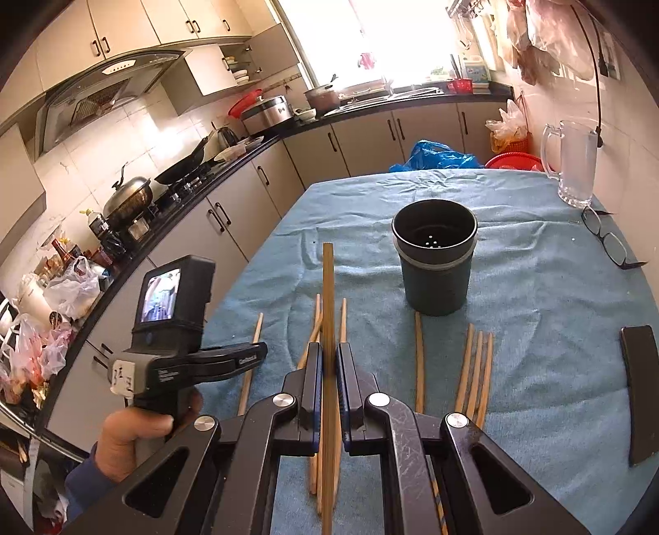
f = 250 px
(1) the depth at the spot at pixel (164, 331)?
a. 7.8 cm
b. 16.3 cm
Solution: b
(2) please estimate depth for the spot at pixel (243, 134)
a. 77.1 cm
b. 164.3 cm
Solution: b
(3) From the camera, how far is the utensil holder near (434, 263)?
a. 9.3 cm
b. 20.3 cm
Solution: b
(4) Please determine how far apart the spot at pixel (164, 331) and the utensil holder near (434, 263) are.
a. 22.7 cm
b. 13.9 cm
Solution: a
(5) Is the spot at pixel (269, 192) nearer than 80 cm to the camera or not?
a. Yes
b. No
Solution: b
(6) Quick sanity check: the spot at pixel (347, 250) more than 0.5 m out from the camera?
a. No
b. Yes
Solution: a
